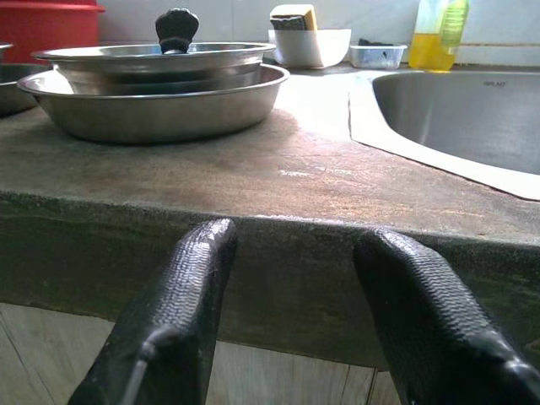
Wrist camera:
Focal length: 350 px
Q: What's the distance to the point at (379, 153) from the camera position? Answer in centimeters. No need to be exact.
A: About 20 cm.
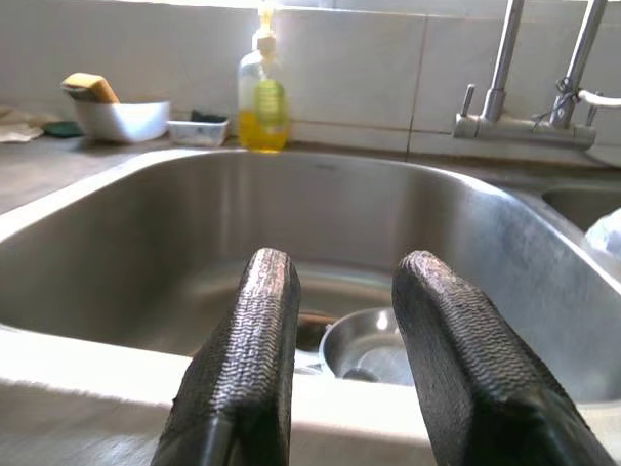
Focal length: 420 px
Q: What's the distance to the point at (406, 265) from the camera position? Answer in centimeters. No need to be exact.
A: About 10 cm.
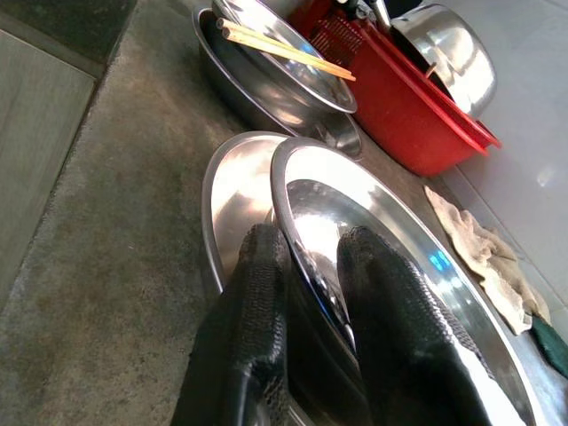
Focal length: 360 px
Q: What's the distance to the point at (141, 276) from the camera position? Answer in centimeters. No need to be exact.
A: About 14 cm.
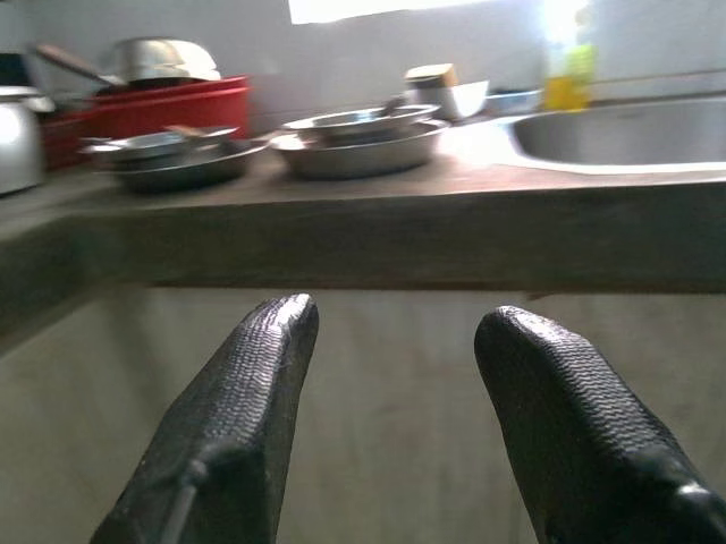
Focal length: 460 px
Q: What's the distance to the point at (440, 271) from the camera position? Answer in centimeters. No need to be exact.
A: About 39 cm.
